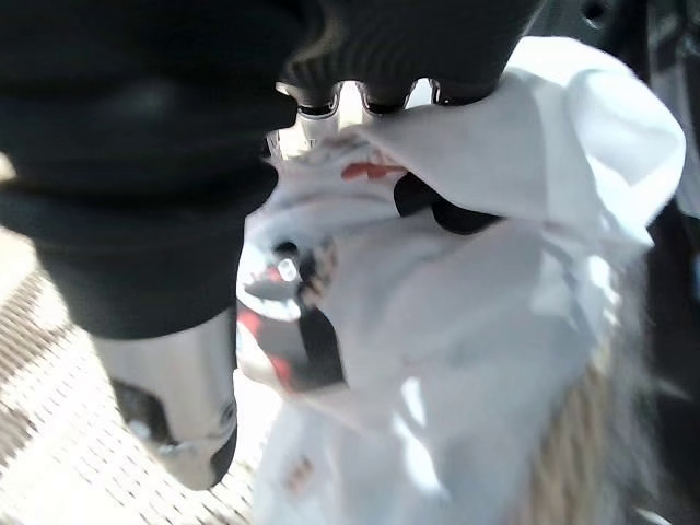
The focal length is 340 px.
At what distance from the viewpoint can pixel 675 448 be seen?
4.90 inches

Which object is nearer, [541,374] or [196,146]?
[196,146]

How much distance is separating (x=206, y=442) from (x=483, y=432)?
9.1 centimetres

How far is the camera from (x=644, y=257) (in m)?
0.152

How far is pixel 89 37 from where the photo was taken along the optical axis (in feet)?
0.120

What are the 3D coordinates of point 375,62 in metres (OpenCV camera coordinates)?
(0.008, -0.043, 0.068)

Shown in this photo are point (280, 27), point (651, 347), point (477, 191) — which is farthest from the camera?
point (651, 347)

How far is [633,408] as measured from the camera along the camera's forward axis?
0.132 m

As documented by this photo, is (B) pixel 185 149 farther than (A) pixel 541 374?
No

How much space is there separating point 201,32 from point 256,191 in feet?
0.076

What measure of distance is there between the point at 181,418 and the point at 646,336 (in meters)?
0.178

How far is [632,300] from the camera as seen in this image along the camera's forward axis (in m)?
0.149

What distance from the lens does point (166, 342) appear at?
0.221ft

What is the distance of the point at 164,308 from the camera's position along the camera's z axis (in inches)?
2.48

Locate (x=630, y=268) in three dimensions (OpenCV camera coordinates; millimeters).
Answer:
(131, -5, 152)

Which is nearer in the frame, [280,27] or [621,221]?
[280,27]

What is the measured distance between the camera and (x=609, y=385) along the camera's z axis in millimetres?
132

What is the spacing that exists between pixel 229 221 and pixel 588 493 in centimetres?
14.6

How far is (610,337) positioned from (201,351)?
15.6 cm

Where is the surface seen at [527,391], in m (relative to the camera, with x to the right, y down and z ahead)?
(0.068, 0.039, 0.121)

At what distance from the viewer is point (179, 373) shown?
0.071m

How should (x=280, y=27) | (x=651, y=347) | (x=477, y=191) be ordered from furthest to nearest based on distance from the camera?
(x=651, y=347), (x=477, y=191), (x=280, y=27)

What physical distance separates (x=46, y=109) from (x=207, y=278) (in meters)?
0.033
